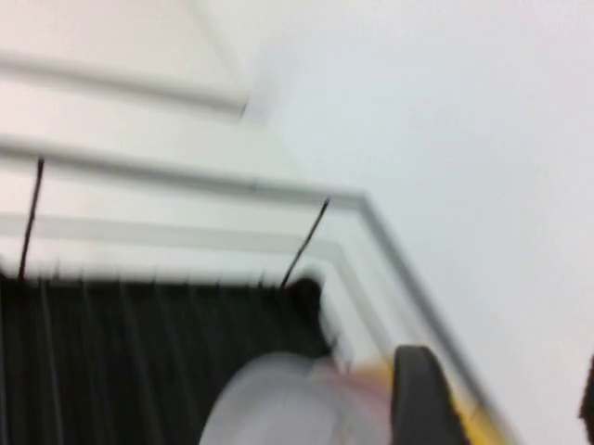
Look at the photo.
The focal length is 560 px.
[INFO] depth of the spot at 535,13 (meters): 0.42
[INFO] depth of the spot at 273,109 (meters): 0.73
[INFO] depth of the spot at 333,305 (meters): 0.56
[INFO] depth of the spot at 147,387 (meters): 0.41
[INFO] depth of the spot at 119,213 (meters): 0.53
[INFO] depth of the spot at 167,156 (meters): 0.62
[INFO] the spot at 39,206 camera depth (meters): 0.50
